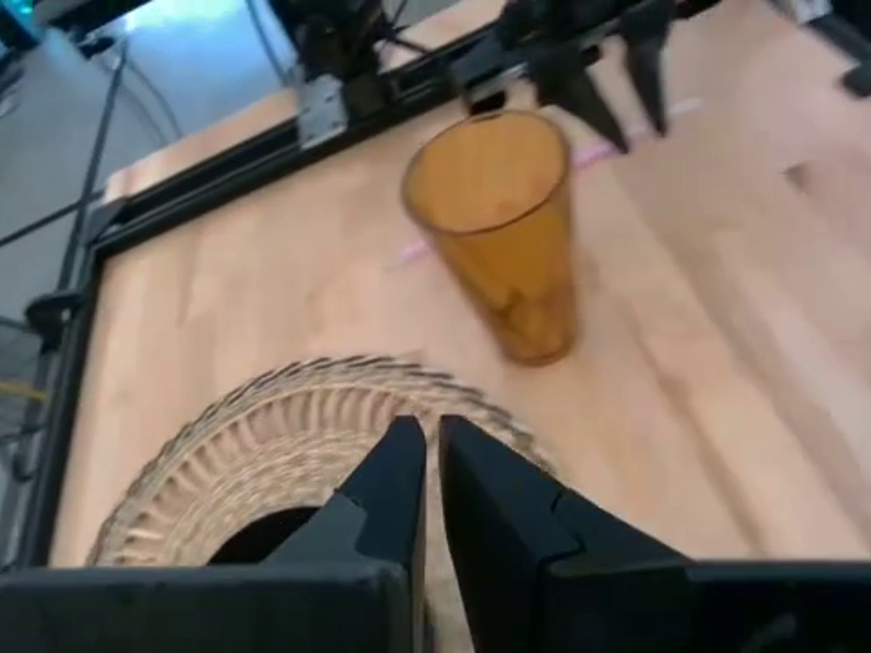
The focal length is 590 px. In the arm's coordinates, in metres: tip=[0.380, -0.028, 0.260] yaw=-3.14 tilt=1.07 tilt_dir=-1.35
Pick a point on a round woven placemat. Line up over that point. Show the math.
Round woven placemat: pixel (276, 452)
Where the gripper would land: below the picture
Error right in the picture ≈ -0.192 m
Error up in the picture ≈ 0.155 m
Picture right, in the arm's axes = (cos(yaw), sin(yaw)) = (cos(-3.14), sin(-3.14)) = (-1.000, -0.002)
Picture up, in the arm's axes = (-sin(yaw), cos(yaw)) = (0.002, -1.000)
Move = error right × picture right + error up × picture up = -0.192 × (-1.000, -0.002) + 0.155 × (0.002, -1.000) = (0.192, -0.155) m
Goal = tip + move = (0.380, -0.028) + (0.192, -0.155) = (0.572, -0.183) m
Length of the move = √(0.192² + (-0.155)²) = 0.247 m
Lined up already (within 0.02 m)? 0.247 ≥ 0.02, so no
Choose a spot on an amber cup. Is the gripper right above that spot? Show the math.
Amber cup: pixel (499, 229)
Where the gripper would land: below the picture
Error right in the picture ≈ 0.013 m
Error up in the picture ≈ 0.169 m
Picture right, in the arm's axes = (cos(yaw), sin(yaw)) = (cos(-3.14), sin(-3.14)) = (-1.000, -0.002)
Picture up, in the arm's axes = (-sin(yaw), cos(yaw)) = (0.002, -1.000)
Move = error right × picture right + error up × picture up = 0.013 × (-1.000, -0.002) + 0.169 × (0.002, -1.000) = (-0.013, -0.169) m
Goal = tip + move = (0.380, -0.028) + (-0.013, -0.169) = (0.367, -0.197) m
Length of the move = √((-0.013)² + (-0.169)²) = 0.169 m
Lined up (within 0.02 m)? 0.169 ≥ 0.02, so no
